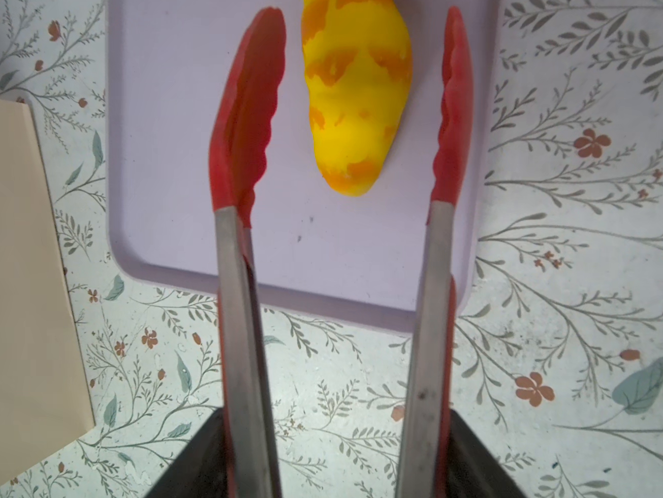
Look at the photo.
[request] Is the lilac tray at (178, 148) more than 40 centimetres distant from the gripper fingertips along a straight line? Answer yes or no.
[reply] No.
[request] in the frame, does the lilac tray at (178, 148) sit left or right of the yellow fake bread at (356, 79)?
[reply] Left.
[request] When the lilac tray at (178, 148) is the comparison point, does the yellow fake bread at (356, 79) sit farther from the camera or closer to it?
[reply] Closer.
